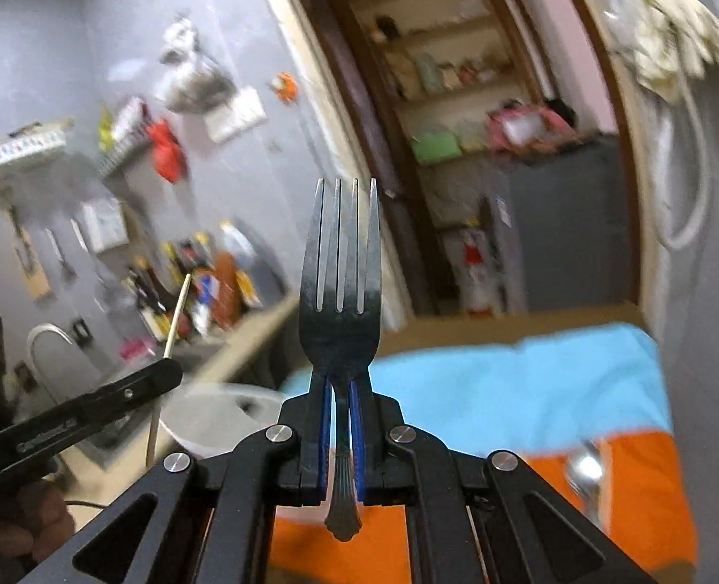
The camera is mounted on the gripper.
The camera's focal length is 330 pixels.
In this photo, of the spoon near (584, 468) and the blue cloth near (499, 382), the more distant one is the blue cloth.
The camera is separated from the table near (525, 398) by 0.31 m.
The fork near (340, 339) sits 0.11 m from the camera.
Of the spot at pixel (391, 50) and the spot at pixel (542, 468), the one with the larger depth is the spot at pixel (391, 50).
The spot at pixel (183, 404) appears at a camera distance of 0.29 m.
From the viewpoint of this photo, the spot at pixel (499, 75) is 1.45 m away.
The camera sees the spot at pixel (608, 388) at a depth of 0.26 m.
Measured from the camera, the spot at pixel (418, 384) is 0.38 m away.
